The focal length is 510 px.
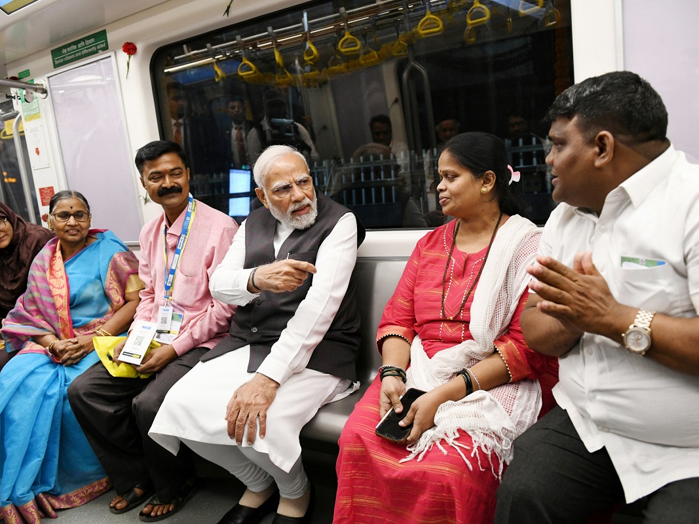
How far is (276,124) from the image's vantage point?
3.36 metres

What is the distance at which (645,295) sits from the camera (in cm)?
135

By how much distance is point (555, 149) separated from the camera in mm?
1491

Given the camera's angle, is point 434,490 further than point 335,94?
No

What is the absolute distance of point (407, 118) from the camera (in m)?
2.89

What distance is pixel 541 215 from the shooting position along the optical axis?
8.45 feet

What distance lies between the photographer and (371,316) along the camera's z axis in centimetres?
258

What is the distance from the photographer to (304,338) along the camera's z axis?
6.98 feet

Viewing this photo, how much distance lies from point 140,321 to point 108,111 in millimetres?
1952

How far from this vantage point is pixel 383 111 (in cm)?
296

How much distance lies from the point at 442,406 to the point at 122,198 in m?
3.22

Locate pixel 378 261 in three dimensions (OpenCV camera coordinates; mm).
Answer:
(150, -5, 2622)

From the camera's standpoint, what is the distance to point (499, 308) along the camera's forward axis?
6.10 feet

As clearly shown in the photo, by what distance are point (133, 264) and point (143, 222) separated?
87cm

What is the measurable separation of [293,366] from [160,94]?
258 centimetres

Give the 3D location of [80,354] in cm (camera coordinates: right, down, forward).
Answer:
(-148, 51, 279)

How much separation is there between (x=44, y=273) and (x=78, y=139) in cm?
155

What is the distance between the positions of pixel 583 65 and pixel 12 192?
16.7 ft

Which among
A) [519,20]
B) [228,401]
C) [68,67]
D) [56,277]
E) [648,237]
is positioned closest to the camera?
[648,237]

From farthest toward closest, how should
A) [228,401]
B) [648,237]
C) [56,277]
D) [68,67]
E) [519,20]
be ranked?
[68,67], [56,277], [519,20], [228,401], [648,237]

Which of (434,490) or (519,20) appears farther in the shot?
(519,20)

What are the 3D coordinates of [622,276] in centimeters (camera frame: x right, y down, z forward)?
(73, 4, 138)

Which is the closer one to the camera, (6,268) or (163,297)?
(163,297)
